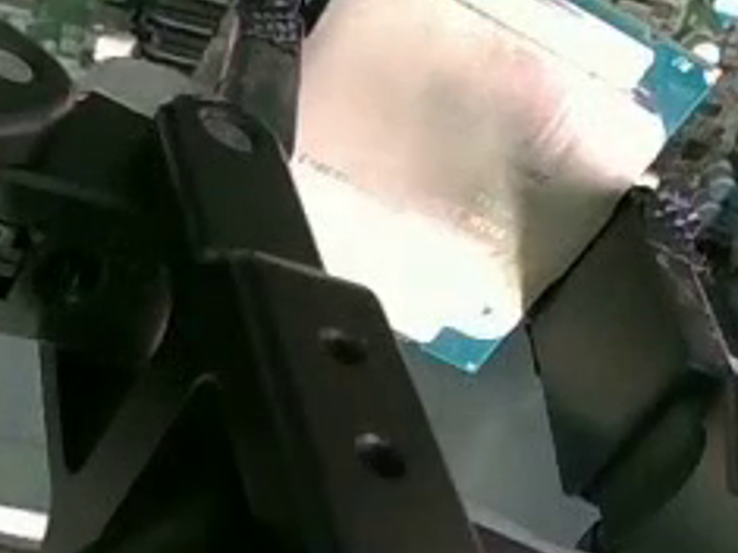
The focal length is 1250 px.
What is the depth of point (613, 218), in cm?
15.1
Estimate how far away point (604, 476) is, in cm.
13.2
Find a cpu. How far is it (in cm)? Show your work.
Location: (456, 133)
Opposite edges: (302, 49), (601, 228)
Size in the image = √((601 − 302)² + (228 − 49)²) = 348 px
Physical size ≈ 4.3 cm
Depth = focal length × physical size ÷ size in the image = 1250 × 4.3 ÷ 348 = 15.4 cm
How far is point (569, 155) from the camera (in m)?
0.15
